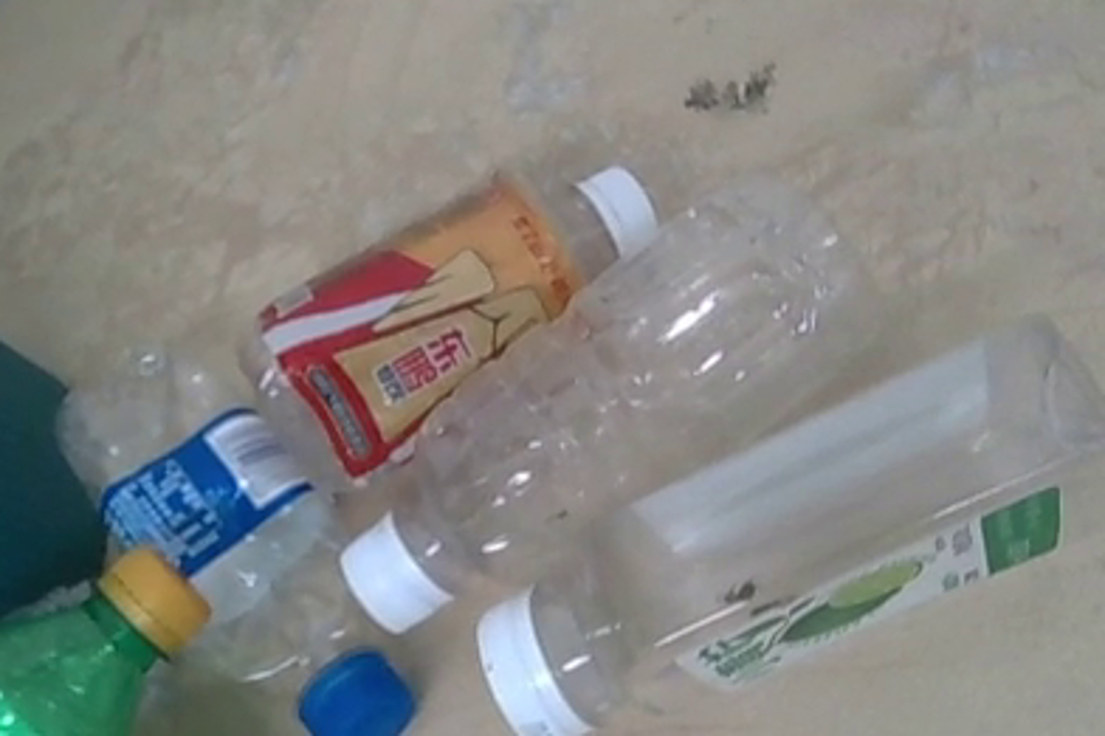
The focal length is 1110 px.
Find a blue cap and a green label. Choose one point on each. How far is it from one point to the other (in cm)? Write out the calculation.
Blue cap: pixel (359, 703), depth: about 31.7 cm
Green label: pixel (790, 630), depth: about 27.0 cm
Difference in the image plane: about 11.5 cm
Depth difference = 31.7 - 27.0 = 4.7 cm
Total distance = sqrt(difference in the image plane^2 + depth difference^2) = sqrt(11.5^2 + 4.7^2) = 12.4 cm
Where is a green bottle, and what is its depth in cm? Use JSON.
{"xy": [26, 700], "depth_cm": 28.6}
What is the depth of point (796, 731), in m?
0.295
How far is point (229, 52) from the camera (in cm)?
49.1
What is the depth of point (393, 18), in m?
0.458
